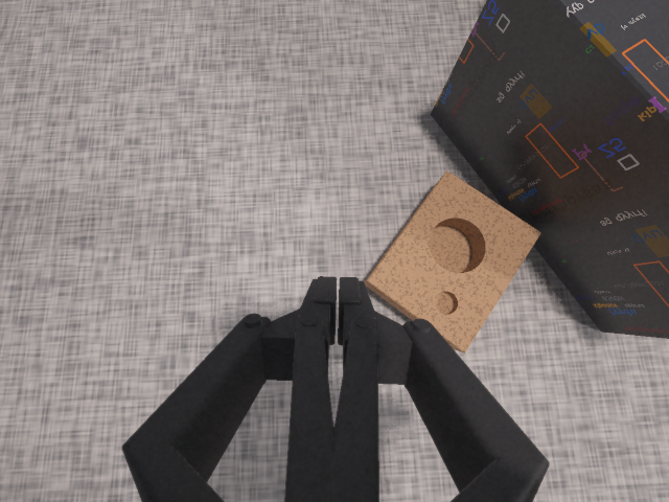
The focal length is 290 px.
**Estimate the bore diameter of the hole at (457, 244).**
2.8 centimeters

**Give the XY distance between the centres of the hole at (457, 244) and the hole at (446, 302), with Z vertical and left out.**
2.9 centimeters

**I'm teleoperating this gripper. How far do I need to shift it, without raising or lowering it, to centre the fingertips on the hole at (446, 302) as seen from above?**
5.1 centimeters

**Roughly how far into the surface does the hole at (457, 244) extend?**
1.4 centimeters

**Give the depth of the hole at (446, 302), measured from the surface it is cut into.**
0.4 centimeters

